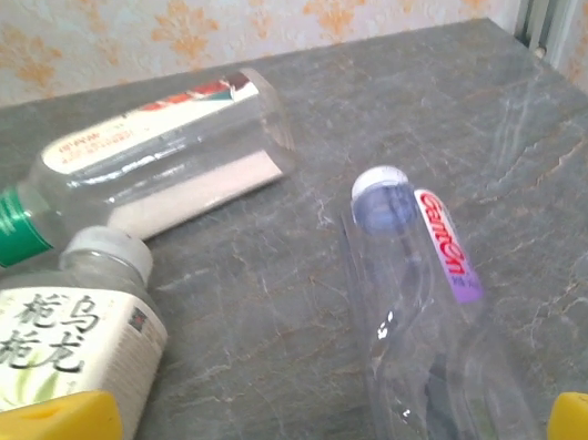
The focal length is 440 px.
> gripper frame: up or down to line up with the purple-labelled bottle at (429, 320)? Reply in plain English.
For pointing at the purple-labelled bottle at (429, 320), the required vertical shift in the end effector's frame is down.
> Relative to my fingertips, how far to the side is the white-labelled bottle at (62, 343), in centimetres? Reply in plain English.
Taken left-right from the claw, the white-labelled bottle at (62, 343) is located 10.1 cm to the left.
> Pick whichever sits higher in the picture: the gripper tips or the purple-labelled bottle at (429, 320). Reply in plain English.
The purple-labelled bottle at (429, 320) is higher in the picture.
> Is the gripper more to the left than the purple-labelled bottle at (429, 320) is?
yes
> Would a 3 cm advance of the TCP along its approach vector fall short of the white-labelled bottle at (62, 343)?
yes
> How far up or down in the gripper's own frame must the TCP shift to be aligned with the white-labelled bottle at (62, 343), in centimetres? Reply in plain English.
The up/down move of the end effector in its own frame that lines it up with the white-labelled bottle at (62, 343) is 2.9 cm down.
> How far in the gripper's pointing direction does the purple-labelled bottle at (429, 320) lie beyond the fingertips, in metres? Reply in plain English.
For the fingertips to be even with the purple-labelled bottle at (429, 320), the arm must advance 0.105 m.
